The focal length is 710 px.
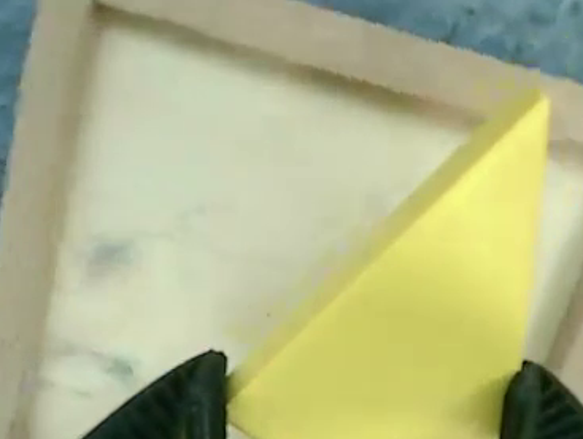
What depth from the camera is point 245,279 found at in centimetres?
14.4

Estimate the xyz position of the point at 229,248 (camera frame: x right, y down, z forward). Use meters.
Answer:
(-0.012, 0.006, 0.144)

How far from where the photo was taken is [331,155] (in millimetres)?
137

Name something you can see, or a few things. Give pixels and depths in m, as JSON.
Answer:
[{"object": "yellow triangle", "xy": [405, 337], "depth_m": 0.112}, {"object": "square wooden tray", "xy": [56, 178], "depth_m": 0.139}]

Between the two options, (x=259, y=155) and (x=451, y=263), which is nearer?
(x=451, y=263)

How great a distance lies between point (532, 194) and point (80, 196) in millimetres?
86

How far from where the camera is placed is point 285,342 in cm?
11.2

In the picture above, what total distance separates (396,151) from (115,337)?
70mm

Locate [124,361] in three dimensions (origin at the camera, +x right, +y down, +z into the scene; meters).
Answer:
(-0.035, 0.030, 0.152)

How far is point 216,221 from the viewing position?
0.468ft

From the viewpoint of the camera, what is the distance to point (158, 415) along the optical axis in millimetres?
104

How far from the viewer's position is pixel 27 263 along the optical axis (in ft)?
0.469

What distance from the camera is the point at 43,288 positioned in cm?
14.7

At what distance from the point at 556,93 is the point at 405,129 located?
2.7cm

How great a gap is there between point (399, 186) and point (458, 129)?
15mm

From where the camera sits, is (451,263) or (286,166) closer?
(451,263)

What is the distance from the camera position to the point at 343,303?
109 mm
